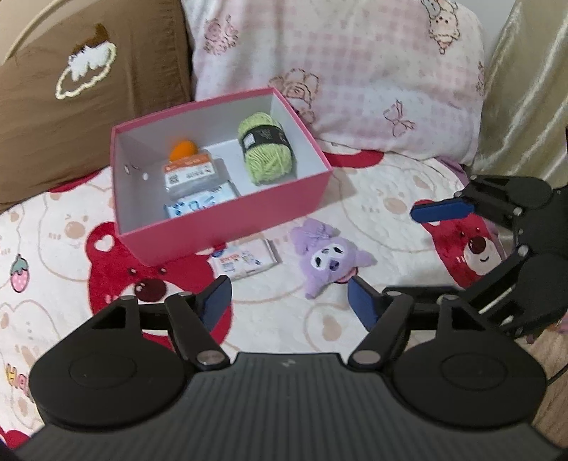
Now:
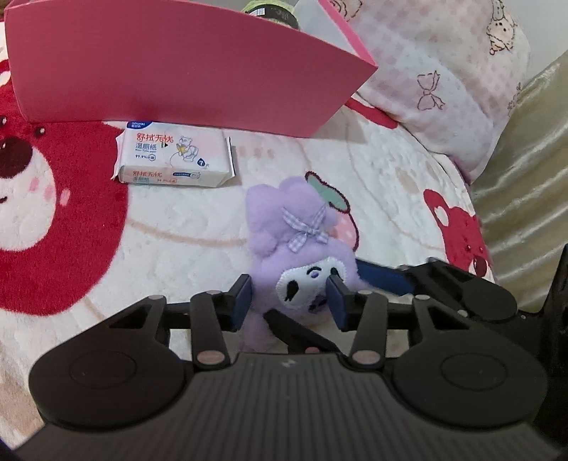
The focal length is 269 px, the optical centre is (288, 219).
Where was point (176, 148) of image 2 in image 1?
[242, 259]
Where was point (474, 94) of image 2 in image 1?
[439, 98]
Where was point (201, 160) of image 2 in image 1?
[256, 261]
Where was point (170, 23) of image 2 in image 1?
[213, 215]
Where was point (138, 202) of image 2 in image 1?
[234, 290]
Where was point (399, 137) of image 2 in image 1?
[385, 167]
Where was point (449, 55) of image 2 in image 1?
[404, 80]
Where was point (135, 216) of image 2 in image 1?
[235, 298]
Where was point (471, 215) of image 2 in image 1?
hidden
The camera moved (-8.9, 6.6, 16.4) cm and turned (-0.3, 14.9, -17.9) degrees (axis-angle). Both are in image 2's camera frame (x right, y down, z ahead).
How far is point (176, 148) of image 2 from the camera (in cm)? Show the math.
Match in image 1: (242, 259)
Lens distortion: too large to triangulate
Depth ≈ 16.7 cm
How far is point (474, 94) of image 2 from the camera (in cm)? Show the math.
Match in image 1: (439, 98)
Lens distortion: too large to triangulate
Depth ≈ 35.8 cm
